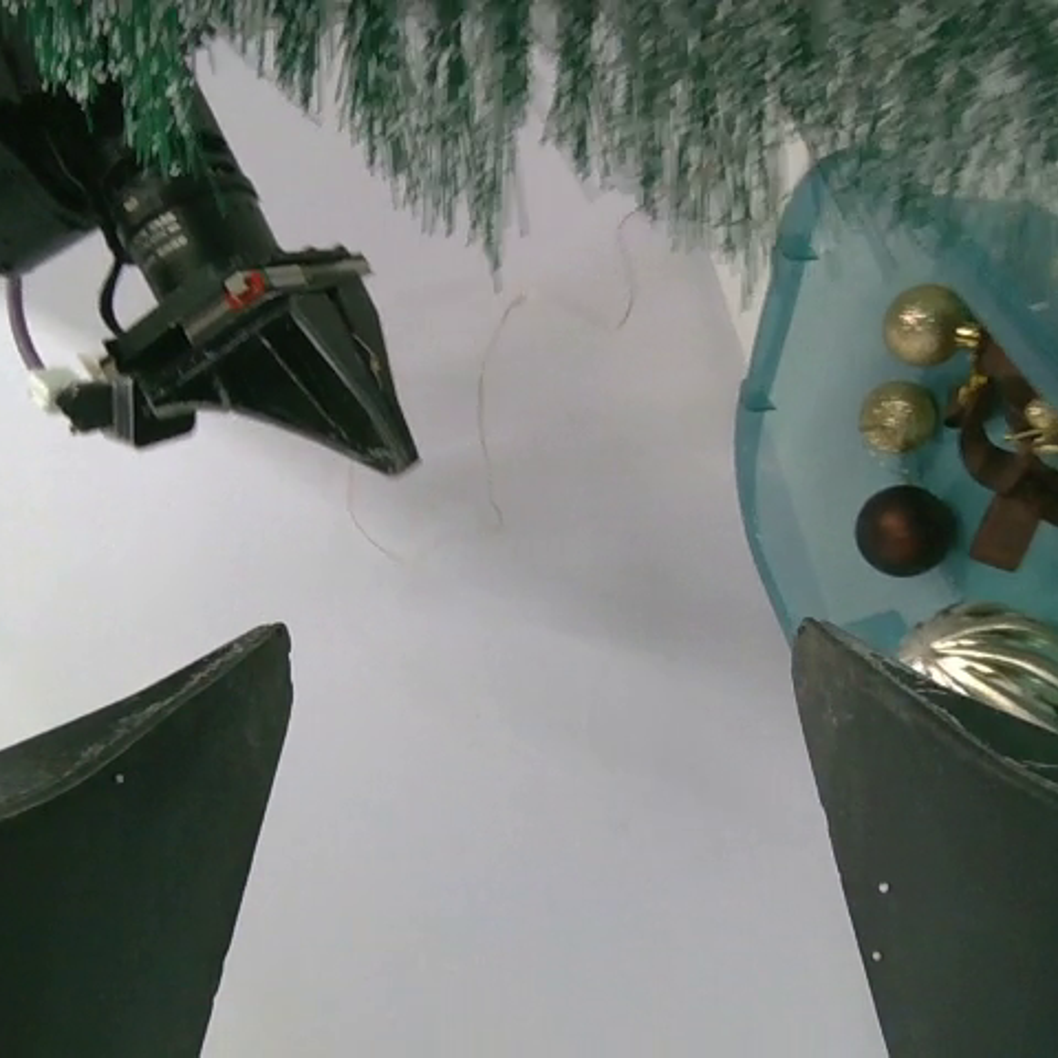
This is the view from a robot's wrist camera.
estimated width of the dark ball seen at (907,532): 47 mm.
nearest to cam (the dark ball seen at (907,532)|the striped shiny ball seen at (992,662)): The striped shiny ball.
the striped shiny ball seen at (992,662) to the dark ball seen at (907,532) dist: 98 mm.
